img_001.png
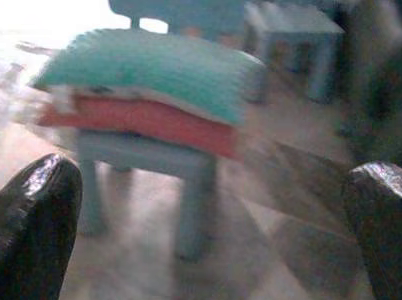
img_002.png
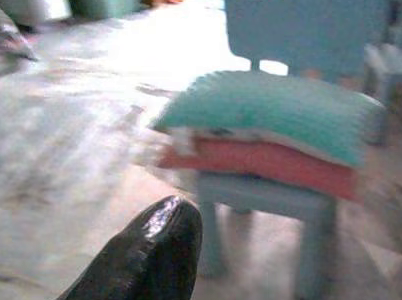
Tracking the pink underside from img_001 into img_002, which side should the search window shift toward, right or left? right
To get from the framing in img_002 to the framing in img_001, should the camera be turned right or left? right
